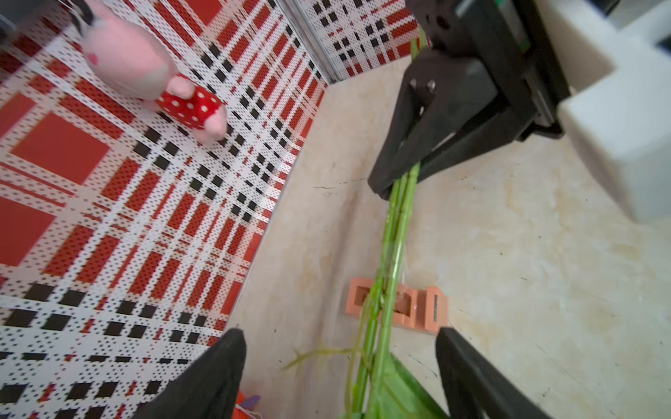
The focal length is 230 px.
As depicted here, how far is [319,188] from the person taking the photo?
52.9 centimetres

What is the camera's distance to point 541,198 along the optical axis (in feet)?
0.964

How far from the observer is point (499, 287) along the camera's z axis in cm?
27.6

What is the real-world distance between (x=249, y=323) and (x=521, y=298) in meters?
0.438

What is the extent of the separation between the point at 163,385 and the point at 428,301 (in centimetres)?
50.1

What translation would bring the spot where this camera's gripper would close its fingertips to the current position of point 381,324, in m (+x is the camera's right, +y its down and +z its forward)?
(0.019, -0.001, 0.012)

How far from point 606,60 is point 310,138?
61.6cm

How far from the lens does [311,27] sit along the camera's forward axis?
672mm

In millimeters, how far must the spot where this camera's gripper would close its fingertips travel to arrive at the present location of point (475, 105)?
117

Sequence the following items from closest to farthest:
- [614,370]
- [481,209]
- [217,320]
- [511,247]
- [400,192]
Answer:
[400,192] → [614,370] → [511,247] → [481,209] → [217,320]

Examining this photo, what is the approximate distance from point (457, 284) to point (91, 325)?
531mm

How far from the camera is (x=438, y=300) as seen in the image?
256 millimetres

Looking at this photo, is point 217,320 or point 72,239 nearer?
point 72,239

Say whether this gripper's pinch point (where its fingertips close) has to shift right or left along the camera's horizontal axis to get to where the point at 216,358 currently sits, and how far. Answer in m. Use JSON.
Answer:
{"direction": "left", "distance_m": 0.040}

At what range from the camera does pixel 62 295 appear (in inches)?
12.93

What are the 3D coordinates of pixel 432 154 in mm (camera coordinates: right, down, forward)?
(53, -28, 136)

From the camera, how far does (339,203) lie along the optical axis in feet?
1.558

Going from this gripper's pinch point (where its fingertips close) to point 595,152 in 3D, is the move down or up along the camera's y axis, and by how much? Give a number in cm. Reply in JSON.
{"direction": "up", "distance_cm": 6.3}

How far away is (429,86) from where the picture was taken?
126 millimetres

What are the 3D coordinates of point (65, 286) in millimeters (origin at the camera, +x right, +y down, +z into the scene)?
(-386, 104, 331)

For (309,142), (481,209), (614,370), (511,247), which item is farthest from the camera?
(309,142)

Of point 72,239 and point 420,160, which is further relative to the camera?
point 72,239

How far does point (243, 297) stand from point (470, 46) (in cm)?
53.3

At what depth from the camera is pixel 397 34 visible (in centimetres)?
62.6

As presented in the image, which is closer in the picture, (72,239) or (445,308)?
(445,308)

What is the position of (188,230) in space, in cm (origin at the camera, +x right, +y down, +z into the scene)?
(-29.7, 4.4, 46.5)

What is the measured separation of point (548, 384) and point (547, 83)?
25.8 cm
